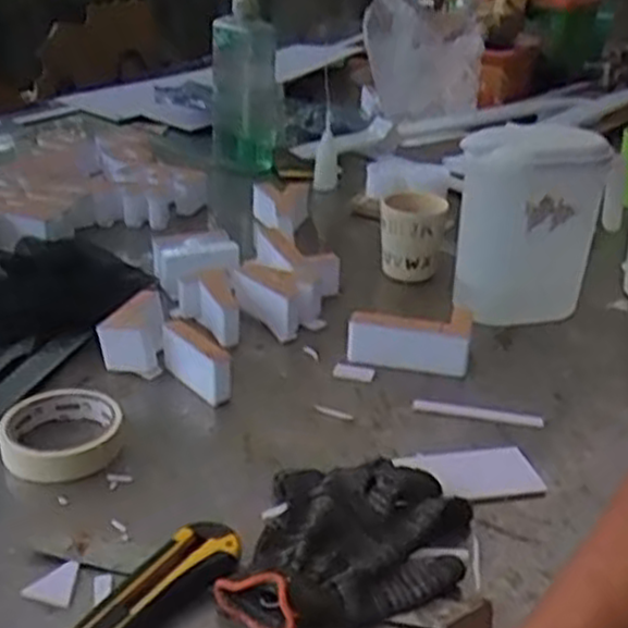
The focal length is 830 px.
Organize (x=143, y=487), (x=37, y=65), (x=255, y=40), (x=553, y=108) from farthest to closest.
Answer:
(x=37, y=65) → (x=553, y=108) → (x=255, y=40) → (x=143, y=487)

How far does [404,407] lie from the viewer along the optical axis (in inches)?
27.93

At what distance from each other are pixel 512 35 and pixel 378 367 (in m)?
1.041

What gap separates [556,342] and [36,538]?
53.1cm

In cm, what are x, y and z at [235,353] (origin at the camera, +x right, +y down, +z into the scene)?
(-7.5, 3.7, 78.9)

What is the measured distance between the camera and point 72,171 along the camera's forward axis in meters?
1.159

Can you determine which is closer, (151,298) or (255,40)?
(151,298)

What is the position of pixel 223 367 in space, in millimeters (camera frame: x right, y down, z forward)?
(-75, 45, 692)

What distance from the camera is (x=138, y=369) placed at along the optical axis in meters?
0.743

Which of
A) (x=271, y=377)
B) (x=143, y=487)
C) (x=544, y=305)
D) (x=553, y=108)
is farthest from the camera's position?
(x=553, y=108)

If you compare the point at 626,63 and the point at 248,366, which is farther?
the point at 626,63

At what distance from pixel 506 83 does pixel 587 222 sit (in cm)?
80.3

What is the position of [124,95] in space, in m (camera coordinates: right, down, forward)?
(-0.349, -0.403, 1.536)

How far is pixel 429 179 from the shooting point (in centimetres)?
118.8

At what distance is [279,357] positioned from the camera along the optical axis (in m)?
0.795

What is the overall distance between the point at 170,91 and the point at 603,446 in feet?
3.353

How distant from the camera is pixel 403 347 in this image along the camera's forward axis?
2.518ft

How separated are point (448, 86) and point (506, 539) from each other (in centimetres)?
107.6

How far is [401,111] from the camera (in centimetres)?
143.5

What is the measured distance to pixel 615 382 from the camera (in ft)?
2.552

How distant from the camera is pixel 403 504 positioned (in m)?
0.568

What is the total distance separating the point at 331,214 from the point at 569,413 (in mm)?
569

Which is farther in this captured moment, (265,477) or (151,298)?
(151,298)
